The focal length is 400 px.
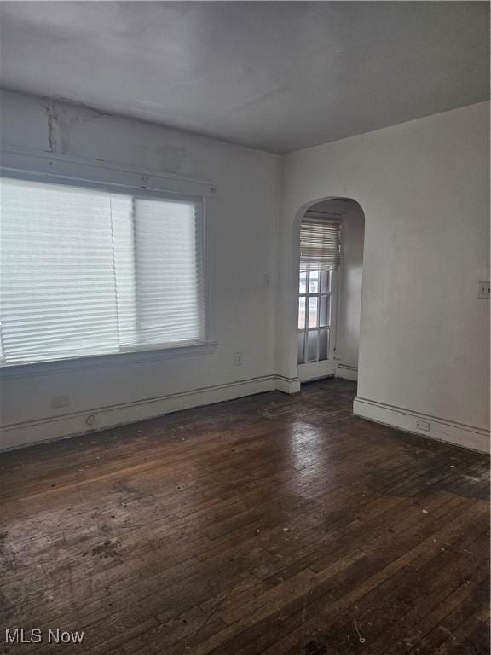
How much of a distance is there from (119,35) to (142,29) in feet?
0.49

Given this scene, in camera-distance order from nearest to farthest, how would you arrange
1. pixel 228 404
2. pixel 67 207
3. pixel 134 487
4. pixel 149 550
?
pixel 149 550 → pixel 134 487 → pixel 67 207 → pixel 228 404

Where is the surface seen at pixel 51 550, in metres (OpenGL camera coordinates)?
(-1.00, -1.15, -2.08)

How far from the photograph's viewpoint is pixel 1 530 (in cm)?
223

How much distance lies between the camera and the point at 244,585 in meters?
1.86

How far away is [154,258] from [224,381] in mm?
1518

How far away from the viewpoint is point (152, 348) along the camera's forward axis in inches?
149

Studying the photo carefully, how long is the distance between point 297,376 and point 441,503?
7.84ft

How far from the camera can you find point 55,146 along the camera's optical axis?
3.13 meters

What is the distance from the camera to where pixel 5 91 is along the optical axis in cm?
288

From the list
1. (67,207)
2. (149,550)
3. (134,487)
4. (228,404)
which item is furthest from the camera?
(228,404)

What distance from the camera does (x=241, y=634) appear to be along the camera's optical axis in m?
1.61

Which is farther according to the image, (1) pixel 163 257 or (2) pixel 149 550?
(1) pixel 163 257

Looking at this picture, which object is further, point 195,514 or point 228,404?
point 228,404

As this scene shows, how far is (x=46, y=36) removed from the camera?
213 cm

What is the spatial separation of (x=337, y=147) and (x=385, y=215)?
2.95 ft

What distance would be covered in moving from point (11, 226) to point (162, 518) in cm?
232

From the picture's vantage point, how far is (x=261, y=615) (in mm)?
1702

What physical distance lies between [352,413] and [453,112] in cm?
272

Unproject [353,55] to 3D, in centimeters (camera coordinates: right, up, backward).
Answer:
(61, 153, -228)

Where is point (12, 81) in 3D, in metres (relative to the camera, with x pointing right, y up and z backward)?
(-1.57, 1.66, -2.73)

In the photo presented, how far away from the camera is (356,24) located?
6.48 feet

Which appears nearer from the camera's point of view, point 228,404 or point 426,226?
point 426,226
